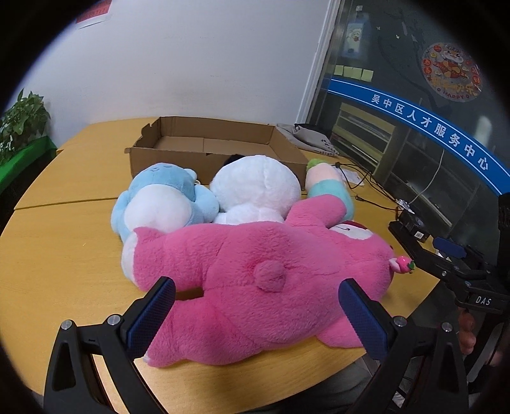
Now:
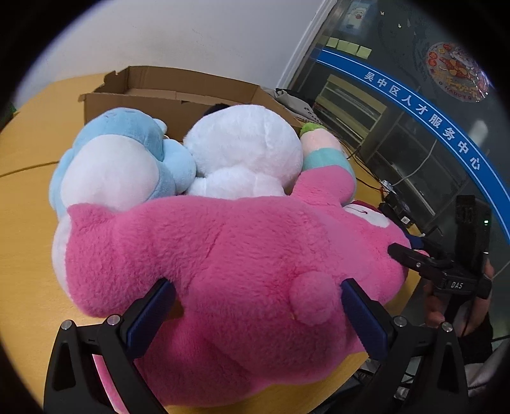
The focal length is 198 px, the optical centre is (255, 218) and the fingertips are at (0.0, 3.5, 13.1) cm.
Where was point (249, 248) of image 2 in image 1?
[237, 248]
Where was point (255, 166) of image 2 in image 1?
[258, 202]
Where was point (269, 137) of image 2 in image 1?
[267, 180]
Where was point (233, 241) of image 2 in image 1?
[229, 245]
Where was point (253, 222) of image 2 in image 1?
[241, 235]
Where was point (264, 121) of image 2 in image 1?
[264, 168]
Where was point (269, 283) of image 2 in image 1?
[245, 265]
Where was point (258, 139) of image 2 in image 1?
[259, 182]
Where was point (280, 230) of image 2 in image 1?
[253, 238]
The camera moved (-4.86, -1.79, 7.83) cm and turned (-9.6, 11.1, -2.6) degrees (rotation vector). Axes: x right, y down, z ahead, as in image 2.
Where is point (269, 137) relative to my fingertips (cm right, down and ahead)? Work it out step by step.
In image 1: (267, 180)
Lens distortion: small
Without the rotation = (267, 180) rotated by (9.6, -11.1, 2.6) degrees = (231, 143)
Shift in x = 231 - 269 = -38 px
Pixels from centre = 231 - 255 = -24 px
Depth = (focal length * move right - pixels from centre * move ahead) / shift = (198 * (-4.86) - (-24) * 7.83) / (-38) = (-962.28 - (-187.92)) / (-38) = -774.36 / (-38) = 20.4 cm
Right of the camera: about 1.5 cm
Down from the camera: about -8.8 cm
From the fingertips = (right, down, depth) - fingertips = (1.5, -8.8, 20.4) - (0.0, 3.5, 13.1) = (1.5, -12.3, 7.3) cm
Is that point where the fingertips would close? no
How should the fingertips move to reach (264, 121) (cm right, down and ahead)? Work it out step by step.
In image 1: (264, 168)
Lens distortion: small
Without the rotation = (264, 168) rotated by (9.6, -11.1, 2.6) degrees = (228, 130)
Shift in x = 228 - 264 = -36 px
Pixels from centre = 228 - 255 = -27 px
Depth = (focal length * move right - pixels from centre * move ahead) / shift = (198 * (-4.86) - (-27) * 7.83) / (-36) = (-962.28 - (-211.41)) / (-36) = -750.87 / (-36) = 20.9 cm
Right of the camera: about 1.0 cm
Down from the camera: about -11.2 cm
From the fingertips = (right, down, depth) - fingertips = (1.0, -11.2, 20.9) - (0.0, 3.5, 13.1) = (1.0, -14.7, 7.8) cm
Is that point where the fingertips would close? no
